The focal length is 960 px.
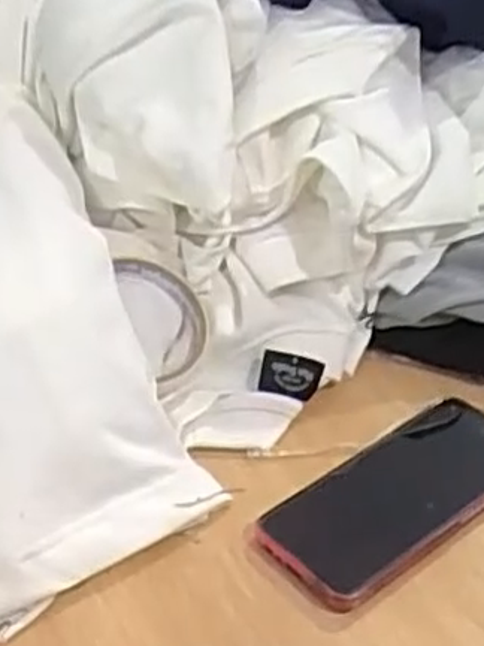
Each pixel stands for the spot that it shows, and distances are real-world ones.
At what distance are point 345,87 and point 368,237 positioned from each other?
94mm

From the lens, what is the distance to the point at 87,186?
63.2 centimetres

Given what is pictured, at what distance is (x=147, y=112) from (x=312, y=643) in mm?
317

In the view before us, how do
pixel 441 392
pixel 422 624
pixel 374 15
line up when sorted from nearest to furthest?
pixel 422 624 < pixel 441 392 < pixel 374 15

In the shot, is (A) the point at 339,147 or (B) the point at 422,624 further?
(A) the point at 339,147

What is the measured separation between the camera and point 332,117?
611 mm

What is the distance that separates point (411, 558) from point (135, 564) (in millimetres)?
147

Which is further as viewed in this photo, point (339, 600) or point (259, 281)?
point (259, 281)

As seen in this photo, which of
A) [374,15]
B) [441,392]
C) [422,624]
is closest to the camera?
[422,624]

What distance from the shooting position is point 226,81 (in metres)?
0.584

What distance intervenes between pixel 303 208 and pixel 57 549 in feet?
0.855

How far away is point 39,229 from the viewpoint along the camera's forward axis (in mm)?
575

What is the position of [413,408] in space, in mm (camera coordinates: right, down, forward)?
(105, 52, 586)

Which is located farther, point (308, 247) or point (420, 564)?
point (308, 247)

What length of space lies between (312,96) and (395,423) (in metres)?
0.205

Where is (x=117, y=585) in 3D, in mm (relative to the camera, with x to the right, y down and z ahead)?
(-66, 138, 500)

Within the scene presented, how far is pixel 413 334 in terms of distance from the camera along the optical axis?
620mm

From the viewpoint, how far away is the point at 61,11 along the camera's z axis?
669 mm

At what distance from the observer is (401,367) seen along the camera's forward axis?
24.47 inches

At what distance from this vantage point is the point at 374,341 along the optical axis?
2.073 feet

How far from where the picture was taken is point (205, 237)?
2.071 ft

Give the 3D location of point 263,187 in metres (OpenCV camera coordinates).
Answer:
(0.015, -0.081, 0.613)

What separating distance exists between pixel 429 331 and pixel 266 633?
9.32 inches
